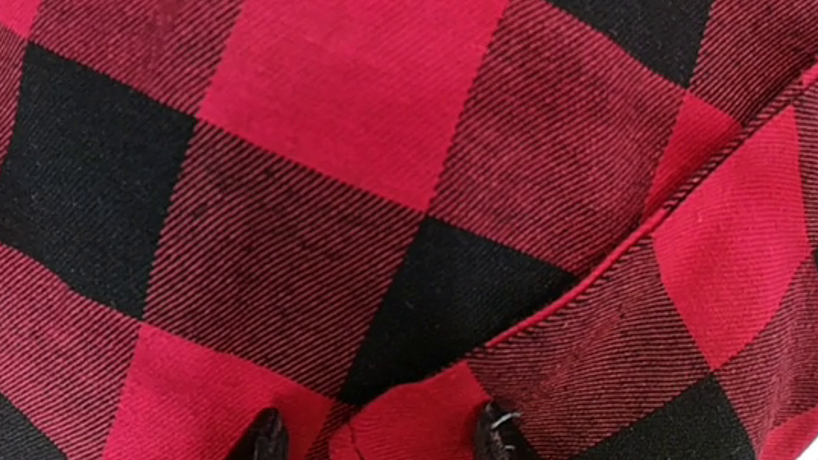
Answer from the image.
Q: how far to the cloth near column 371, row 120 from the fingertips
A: I estimate 6.0 centimetres.
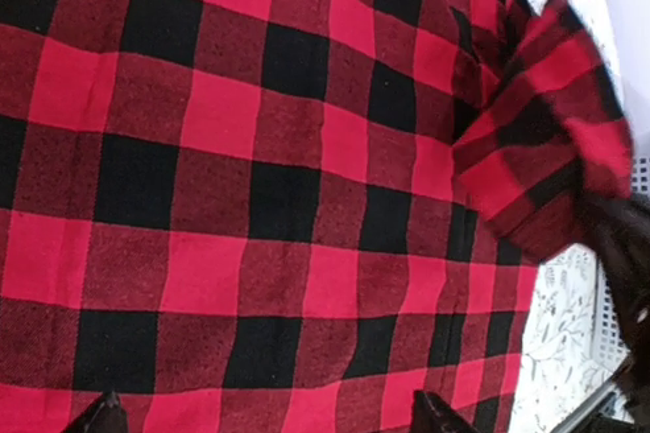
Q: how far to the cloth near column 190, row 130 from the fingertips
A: I estimate 15.2 centimetres.
